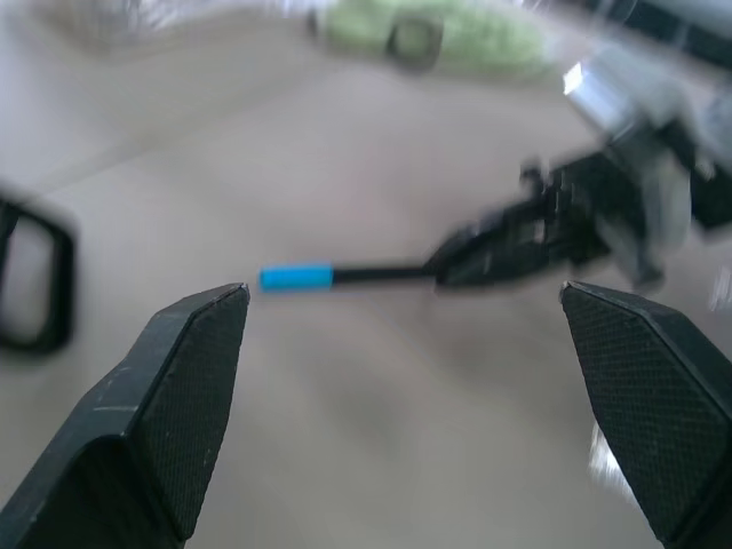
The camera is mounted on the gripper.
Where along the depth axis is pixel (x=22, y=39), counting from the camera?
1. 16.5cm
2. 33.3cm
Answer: 2
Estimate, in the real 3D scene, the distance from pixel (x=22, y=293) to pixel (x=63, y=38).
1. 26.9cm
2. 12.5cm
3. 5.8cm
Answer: 1
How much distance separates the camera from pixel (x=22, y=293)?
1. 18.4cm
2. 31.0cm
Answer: 1
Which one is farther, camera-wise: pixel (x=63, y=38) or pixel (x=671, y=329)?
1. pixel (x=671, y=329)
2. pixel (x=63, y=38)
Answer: 2
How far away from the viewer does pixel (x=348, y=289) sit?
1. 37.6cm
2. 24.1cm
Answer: 2
